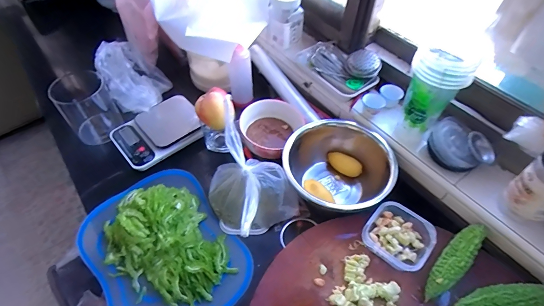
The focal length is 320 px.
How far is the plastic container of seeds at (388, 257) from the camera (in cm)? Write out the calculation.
Endpoints: (369, 217), (429, 256)
Actual span: about 10.7 cm
Span in pixels = sqrt((429 - 369)^2 + (256 - 217)^2) = 72 px
Distance from the camera = focal length * actual span / span in pixels = 320 * 10.7 / 72 = 47.6 cm
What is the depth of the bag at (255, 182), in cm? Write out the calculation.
Endpoints: (224, 97), (292, 217)
Actual span: about 23.6 cm
Span in pixels = sqrt((292 - 224)^2 + (217 - 97)^2) = 138 px
Distance from the camera = focal length * actual span / span in pixels = 320 * 23.6 / 138 = 54.7 cm
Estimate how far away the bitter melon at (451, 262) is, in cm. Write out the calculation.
Endpoints: (479, 223), (426, 302)
Actual span: about 13.4 cm
Span in pixels = sqrt((479 - 426)^2 + (302 - 223)^2) = 95 px
Distance from the camera = focal length * actual span / span in pixels = 320 * 13.4 / 95 = 45.1 cm
